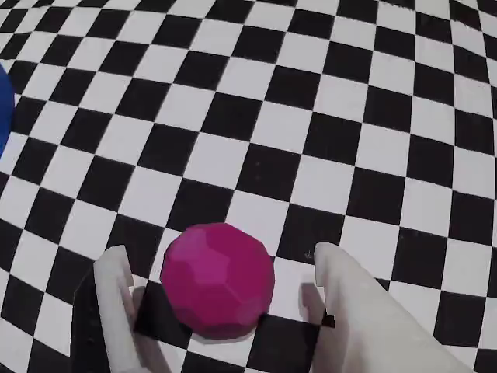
Depth of the checkered cloth at pixel (326, 116) from the viewer (cm)?
16.7

How far is the pink ball at pixel (218, 280) from me, looking through this camera (cm)?
10.7

Width of the pink ball at pixel (218, 280) please. Use cm.
3.2

